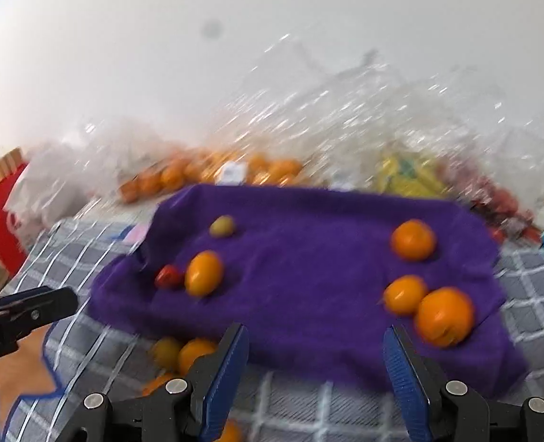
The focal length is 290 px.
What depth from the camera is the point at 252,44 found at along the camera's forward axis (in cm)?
40.7

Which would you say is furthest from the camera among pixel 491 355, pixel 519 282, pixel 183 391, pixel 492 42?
pixel 492 42

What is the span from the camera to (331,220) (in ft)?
1.088

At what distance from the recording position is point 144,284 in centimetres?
26.6

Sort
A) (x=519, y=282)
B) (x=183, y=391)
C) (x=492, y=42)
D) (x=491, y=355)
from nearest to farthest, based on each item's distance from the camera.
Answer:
(x=183, y=391) < (x=491, y=355) < (x=519, y=282) < (x=492, y=42)

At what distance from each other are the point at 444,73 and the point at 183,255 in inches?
17.27

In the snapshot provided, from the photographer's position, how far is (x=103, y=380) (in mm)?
191

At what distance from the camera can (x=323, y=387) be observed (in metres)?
0.175

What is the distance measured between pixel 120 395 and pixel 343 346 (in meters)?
0.179

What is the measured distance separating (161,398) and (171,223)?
0.911ft

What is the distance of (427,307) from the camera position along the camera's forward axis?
0.182m

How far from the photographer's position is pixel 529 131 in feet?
1.048

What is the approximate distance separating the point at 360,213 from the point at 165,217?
8.70 inches

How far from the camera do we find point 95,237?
369mm

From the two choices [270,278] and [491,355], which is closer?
[491,355]

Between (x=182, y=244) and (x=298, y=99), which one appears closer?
(x=182, y=244)

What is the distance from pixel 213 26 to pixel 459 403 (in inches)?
20.89

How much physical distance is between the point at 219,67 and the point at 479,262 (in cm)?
46.2

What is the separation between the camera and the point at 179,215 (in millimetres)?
341

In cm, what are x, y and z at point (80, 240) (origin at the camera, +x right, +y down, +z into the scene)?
(-28.5, 1.9, 36.6)

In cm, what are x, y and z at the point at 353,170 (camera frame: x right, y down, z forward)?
(10.1, -6.6, 35.8)

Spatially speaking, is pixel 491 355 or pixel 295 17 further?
pixel 295 17

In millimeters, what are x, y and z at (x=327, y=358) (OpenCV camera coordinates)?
(34, 87, 168)
